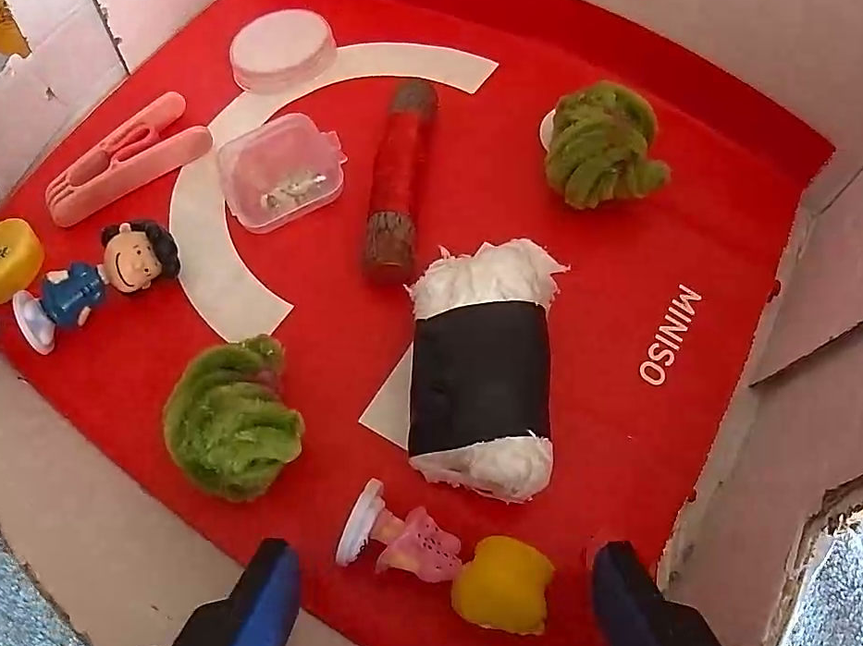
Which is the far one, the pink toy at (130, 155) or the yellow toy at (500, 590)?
the pink toy

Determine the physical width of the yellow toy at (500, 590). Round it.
2 cm

